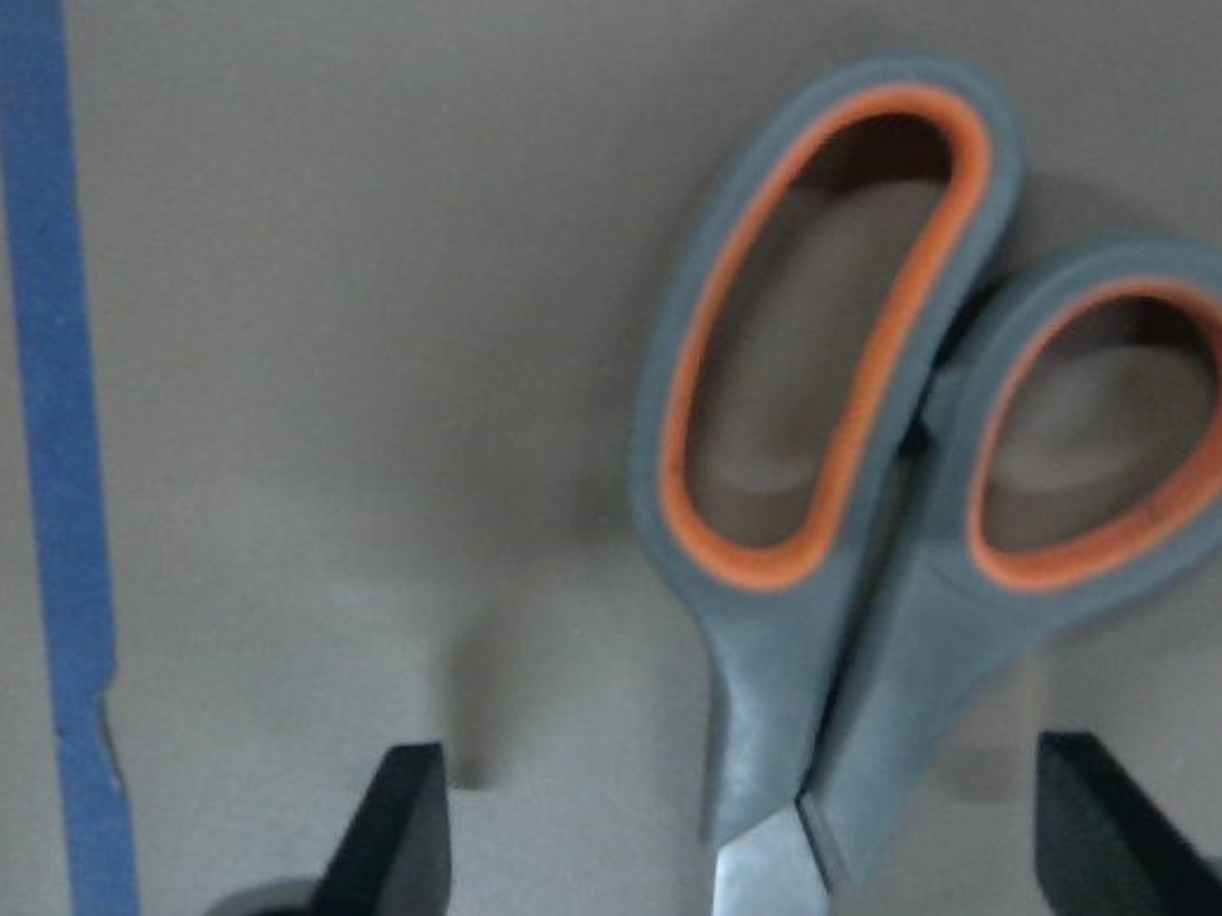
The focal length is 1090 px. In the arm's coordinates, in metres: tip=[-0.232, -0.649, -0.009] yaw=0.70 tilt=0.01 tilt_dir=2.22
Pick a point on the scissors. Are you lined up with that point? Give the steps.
Scissors: pixel (841, 691)
Spot straight below the gripper: (736, 772)
Error right in the image ≈ 0.013 m
Error up in the image ≈ 0.017 m
Image right, in the arm's axes = (cos(yaw), sin(yaw)) = (cos(0.70), sin(0.70)) = (0.765, 0.644)
Image up, in the arm's axes = (-sin(yaw), cos(yaw)) = (-0.644, 0.765)
Move = error right × image right + error up × image up = 0.013 × (0.765, 0.644) + 0.017 × (-0.644, 0.765) = (-0.001, 0.021) m
Target = tip + move = (-0.232, -0.649) + (-0.001, 0.021) = (-0.233, -0.628) m
Length of the move = √((-0.001)² + 0.021²) = 0.021 m
Lined up (within 0.02 m)? 0.021 ≥ 0.02, so no
